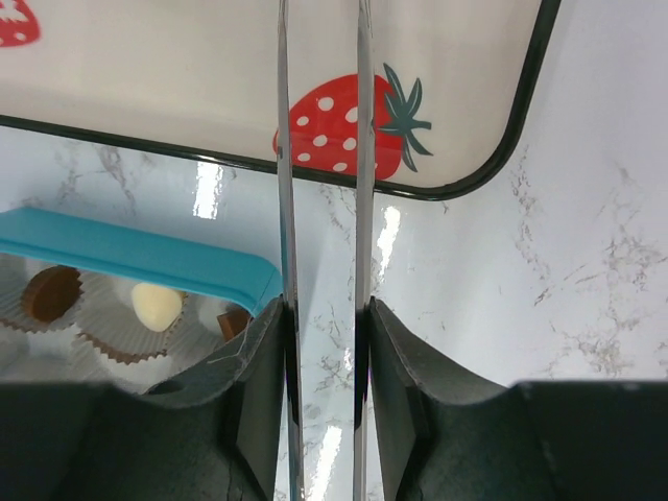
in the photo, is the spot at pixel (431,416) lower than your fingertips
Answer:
Yes.
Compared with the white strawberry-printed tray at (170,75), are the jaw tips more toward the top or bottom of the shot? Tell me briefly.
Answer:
The jaw tips are nearer the bottom of the shot than the white strawberry-printed tray at (170,75).
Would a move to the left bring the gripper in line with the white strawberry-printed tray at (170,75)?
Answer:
Yes
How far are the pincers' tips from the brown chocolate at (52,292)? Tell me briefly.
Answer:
Estimated at 19.3 cm.
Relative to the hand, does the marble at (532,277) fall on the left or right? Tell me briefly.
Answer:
right
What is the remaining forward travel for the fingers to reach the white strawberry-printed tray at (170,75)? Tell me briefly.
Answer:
Roughly 13.7 cm ahead of the tips.
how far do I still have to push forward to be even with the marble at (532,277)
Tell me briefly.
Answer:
7.1 cm more.
